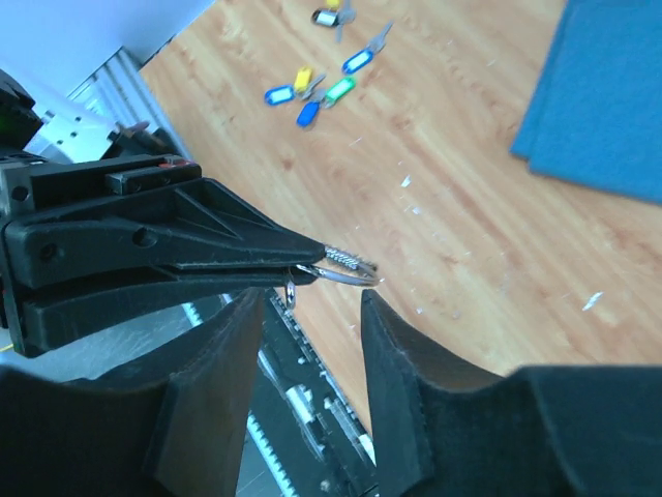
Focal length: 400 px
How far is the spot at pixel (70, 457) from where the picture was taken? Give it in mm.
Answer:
41 mm
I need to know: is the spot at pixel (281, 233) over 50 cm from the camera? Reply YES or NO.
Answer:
NO
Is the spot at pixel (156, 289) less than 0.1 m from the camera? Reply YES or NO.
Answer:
NO
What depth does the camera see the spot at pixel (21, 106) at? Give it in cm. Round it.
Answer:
25 cm
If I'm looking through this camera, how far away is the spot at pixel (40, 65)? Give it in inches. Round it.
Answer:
27 in
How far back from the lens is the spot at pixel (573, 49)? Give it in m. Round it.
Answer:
0.48 m
